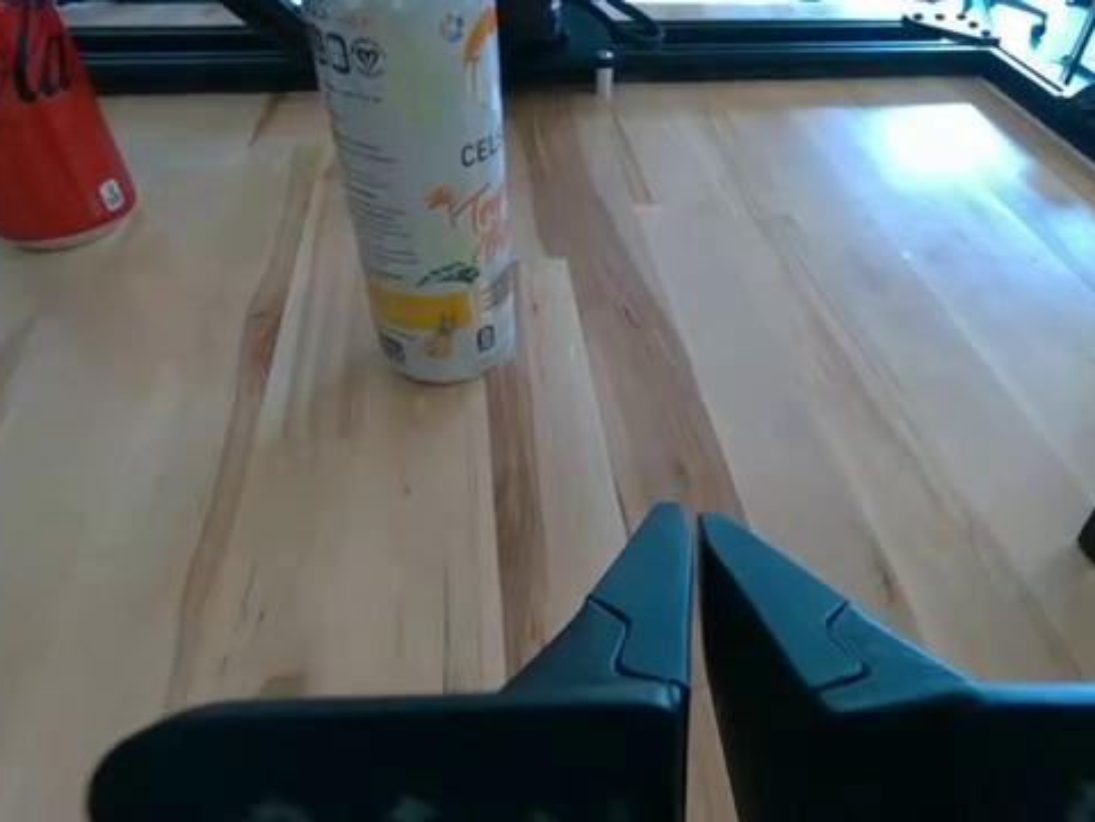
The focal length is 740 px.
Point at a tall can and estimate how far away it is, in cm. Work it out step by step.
Pixel: (418, 186)
Edges: (348, 193), (505, 183)
Apparent span = √((505 - 348)² + (193 - 183)²) = 157 px
True span ≈ 5.4 cm
Depth = focal length · true span / apparent span = 740 · 5.4 / 157 = 25.5 cm
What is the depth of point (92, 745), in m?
0.20
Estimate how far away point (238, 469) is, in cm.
26.9
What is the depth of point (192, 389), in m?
0.30
